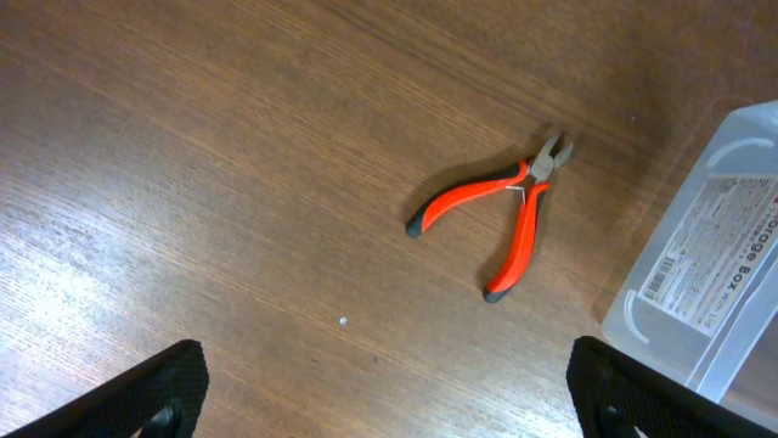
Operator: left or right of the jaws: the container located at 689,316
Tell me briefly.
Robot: Right, as far as I can tell.
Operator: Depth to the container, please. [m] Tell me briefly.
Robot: Depth: 0.189 metres.
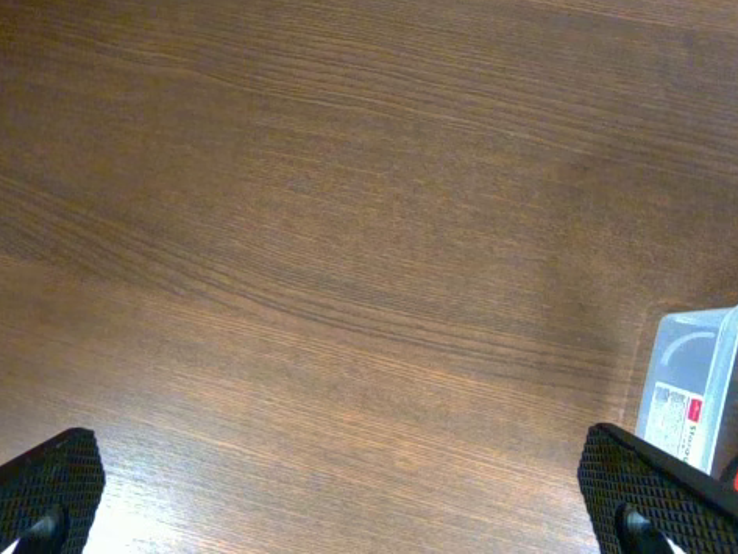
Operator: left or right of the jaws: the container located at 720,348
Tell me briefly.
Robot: Right, as far as I can tell.
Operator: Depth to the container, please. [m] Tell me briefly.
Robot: Depth: 0.258 metres.
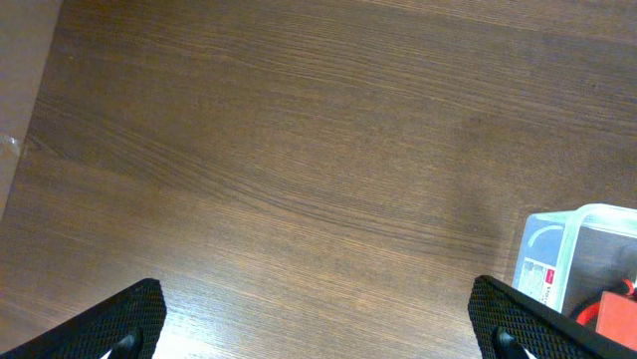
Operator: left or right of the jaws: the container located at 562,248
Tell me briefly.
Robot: Right, as far as I can tell.
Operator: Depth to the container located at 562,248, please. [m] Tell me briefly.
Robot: Depth: 0.256 metres.
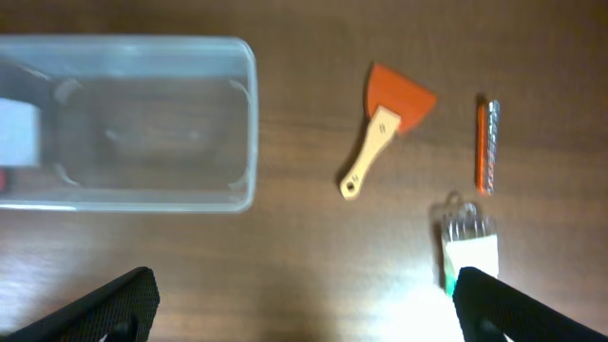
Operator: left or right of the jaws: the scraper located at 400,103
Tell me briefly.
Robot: Right, as far as I can tell.
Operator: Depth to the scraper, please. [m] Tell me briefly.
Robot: Depth: 0.421 metres.
